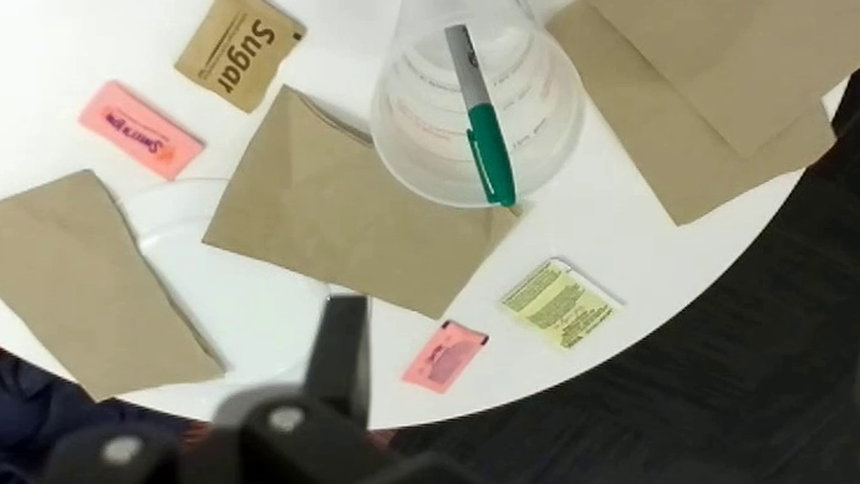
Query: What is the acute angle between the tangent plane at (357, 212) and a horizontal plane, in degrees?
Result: 2
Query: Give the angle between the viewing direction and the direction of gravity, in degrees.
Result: 38
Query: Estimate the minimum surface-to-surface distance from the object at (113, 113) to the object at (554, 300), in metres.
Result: 0.22
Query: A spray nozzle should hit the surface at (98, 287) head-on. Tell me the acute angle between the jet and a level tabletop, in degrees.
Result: 83
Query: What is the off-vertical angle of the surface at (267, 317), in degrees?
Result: 87
